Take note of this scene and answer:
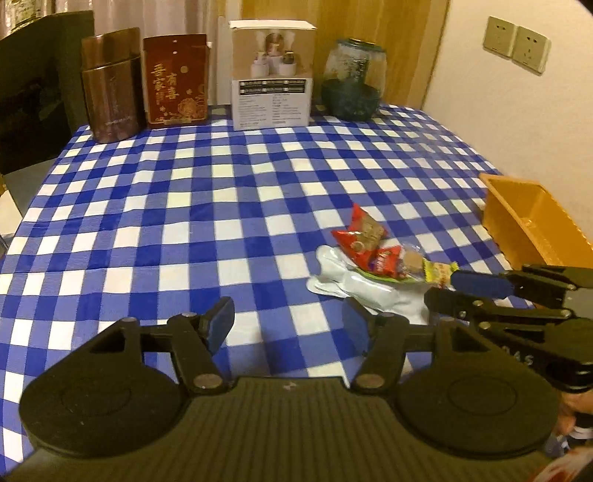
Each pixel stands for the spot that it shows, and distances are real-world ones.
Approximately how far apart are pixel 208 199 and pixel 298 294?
6.10 inches

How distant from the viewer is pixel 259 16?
405mm

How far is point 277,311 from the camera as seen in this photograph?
0.722ft

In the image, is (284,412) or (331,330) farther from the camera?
(331,330)

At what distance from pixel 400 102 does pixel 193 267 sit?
66.4 centimetres

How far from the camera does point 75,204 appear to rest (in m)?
0.275

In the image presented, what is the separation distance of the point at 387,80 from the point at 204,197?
1.794 ft

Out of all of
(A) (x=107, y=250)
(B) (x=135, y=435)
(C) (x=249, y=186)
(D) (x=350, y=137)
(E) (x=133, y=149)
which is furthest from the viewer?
(D) (x=350, y=137)

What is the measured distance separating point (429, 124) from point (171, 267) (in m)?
0.640

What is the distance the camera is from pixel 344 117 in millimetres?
501

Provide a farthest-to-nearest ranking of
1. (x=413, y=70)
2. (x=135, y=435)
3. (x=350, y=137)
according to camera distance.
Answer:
(x=413, y=70) → (x=350, y=137) → (x=135, y=435)

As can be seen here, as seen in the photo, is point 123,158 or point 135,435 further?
point 123,158

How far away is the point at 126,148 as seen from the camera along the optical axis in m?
0.375

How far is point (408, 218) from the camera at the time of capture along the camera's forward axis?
0.317 m

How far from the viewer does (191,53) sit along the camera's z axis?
349mm

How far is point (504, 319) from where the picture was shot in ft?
0.387

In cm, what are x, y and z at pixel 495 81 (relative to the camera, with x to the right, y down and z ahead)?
(45.2, -33.3, 40.6)

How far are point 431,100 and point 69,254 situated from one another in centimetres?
82.4

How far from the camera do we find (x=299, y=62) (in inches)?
14.78

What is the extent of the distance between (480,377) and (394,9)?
693mm

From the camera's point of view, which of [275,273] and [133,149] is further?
[133,149]

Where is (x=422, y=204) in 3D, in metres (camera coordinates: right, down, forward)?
(0.181, -0.040, 0.340)

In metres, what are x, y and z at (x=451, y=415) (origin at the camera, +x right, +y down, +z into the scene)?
(0.035, 0.039, 0.042)
